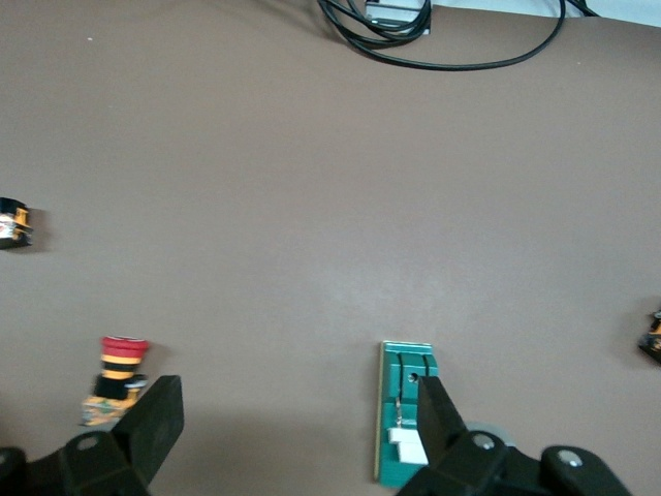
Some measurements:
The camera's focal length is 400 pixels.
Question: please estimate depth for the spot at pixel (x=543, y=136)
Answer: About 444 millimetres.

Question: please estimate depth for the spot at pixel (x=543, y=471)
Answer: About 99 millimetres.

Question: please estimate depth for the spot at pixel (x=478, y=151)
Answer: About 436 millimetres.

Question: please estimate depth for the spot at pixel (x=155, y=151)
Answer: About 421 millimetres.

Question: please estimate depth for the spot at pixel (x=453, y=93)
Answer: About 452 millimetres.

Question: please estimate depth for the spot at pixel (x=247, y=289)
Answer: About 391 millimetres.

